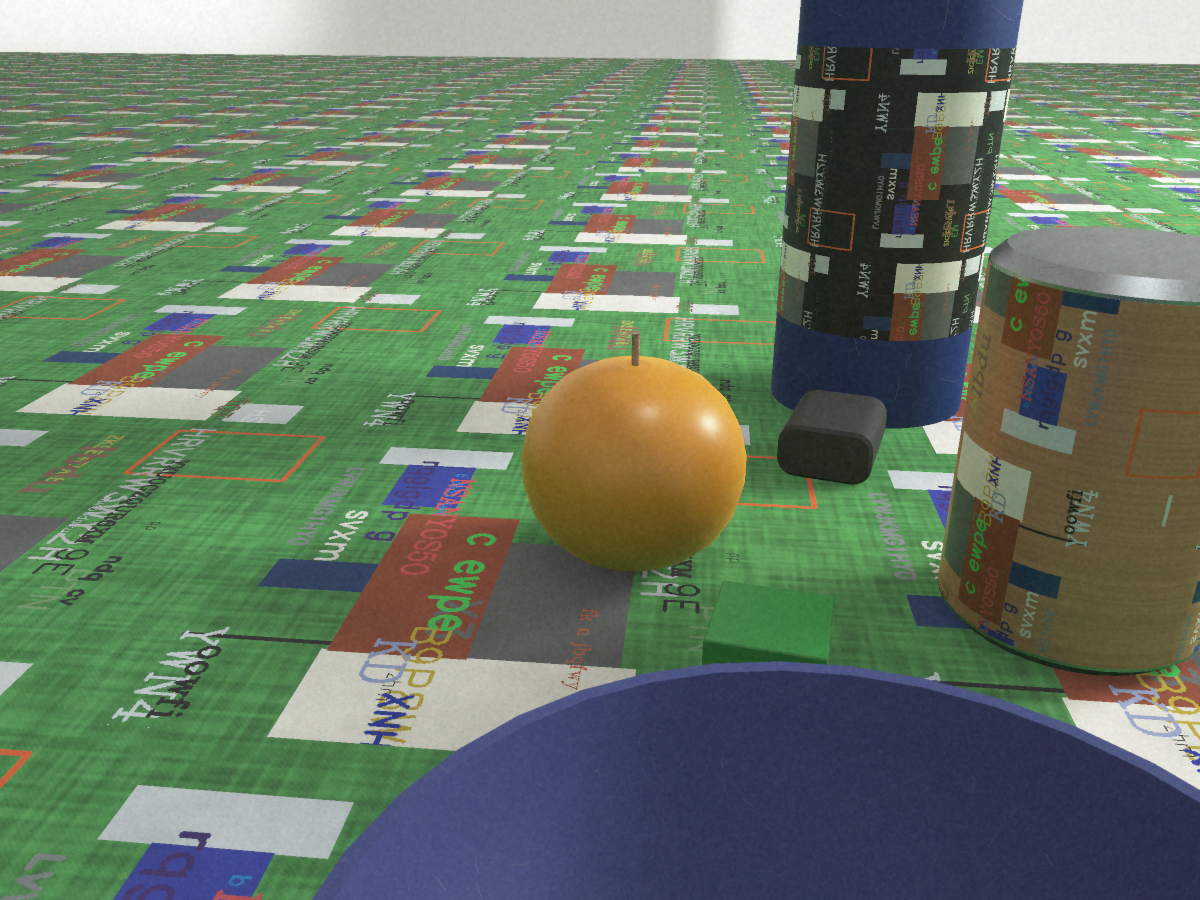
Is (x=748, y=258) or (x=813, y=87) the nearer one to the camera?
(x=813, y=87)

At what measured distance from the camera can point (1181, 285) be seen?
23.4cm

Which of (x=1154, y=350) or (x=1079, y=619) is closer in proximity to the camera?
(x=1154, y=350)

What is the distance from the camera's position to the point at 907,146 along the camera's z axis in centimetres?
39.6

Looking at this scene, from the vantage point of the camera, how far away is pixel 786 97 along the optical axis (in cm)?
229.2

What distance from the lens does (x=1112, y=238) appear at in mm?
278

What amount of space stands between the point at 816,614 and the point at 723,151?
1.198 meters

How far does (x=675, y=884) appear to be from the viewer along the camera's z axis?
0.615ft

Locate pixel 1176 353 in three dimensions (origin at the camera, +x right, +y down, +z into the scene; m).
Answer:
(0.135, -0.023, 0.237)

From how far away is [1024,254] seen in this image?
0.850 feet

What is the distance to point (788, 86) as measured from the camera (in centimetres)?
266.2

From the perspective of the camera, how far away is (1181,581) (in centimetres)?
26.2

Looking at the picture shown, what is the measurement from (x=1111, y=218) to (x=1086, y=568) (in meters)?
0.775

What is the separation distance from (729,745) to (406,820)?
0.216 feet

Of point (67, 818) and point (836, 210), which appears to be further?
point (836, 210)

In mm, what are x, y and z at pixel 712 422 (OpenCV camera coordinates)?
(34, -8, 301)

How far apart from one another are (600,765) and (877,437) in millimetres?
240
